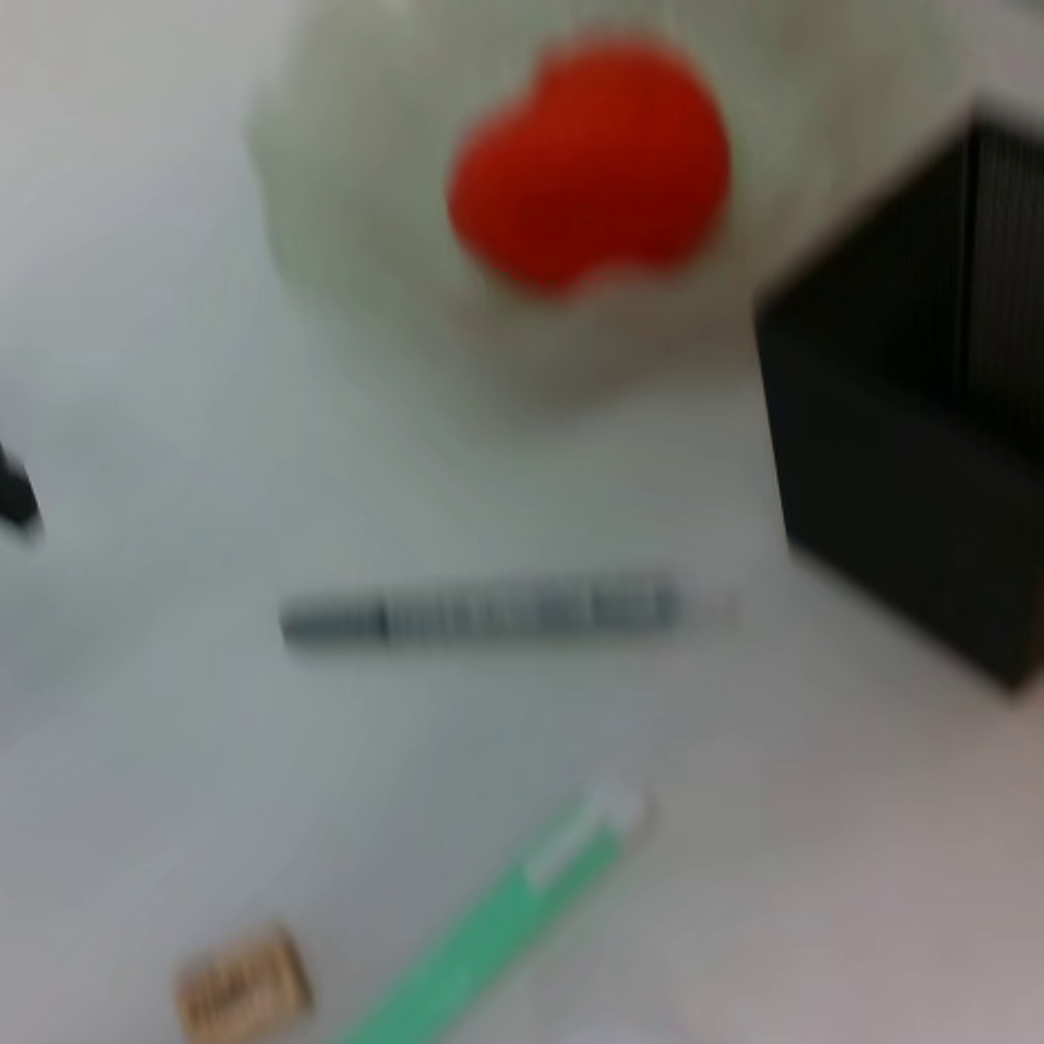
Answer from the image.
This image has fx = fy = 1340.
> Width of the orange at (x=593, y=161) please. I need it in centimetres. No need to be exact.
roughly 8cm
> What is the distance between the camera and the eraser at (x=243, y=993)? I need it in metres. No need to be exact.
It's about 0.35m away.
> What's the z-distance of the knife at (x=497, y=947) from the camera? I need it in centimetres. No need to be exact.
That's 34cm.
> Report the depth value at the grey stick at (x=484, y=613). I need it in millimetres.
I'd estimate 400mm.
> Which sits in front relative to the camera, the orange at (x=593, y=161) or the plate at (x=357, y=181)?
Should be the orange.
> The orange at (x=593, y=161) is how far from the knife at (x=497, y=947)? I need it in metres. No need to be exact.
~0.22m
